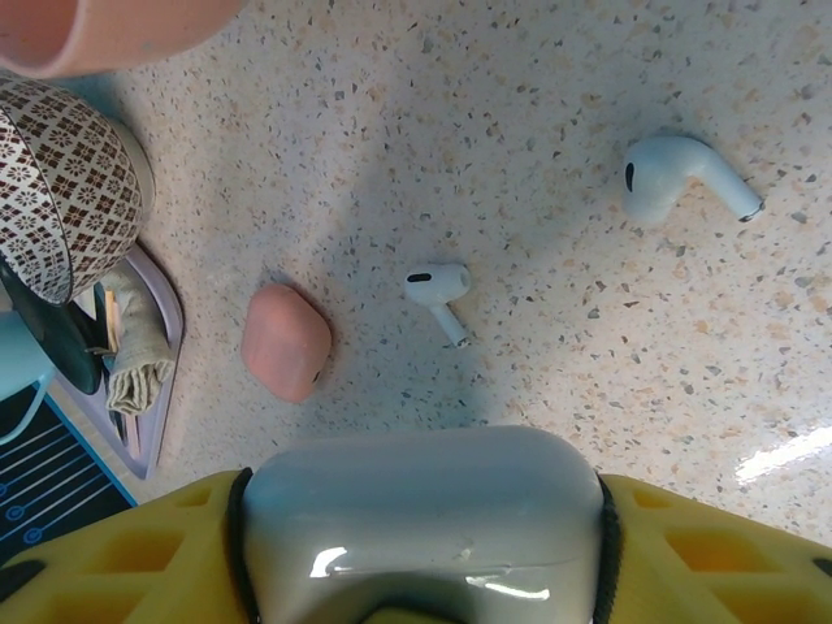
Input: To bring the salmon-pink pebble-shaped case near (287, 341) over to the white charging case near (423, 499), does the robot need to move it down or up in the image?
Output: Down.
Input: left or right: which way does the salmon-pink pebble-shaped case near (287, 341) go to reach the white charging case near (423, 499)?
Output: Right.
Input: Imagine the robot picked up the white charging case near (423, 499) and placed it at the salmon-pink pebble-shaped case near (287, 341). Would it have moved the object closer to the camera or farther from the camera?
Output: Farther.
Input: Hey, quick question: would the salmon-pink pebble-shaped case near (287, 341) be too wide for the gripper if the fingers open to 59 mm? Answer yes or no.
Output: No.
